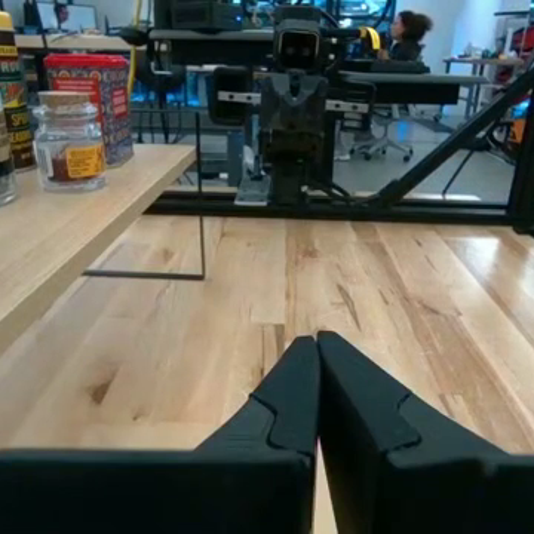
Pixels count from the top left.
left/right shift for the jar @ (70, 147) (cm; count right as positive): -14.2
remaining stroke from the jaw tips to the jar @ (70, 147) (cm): 21.6
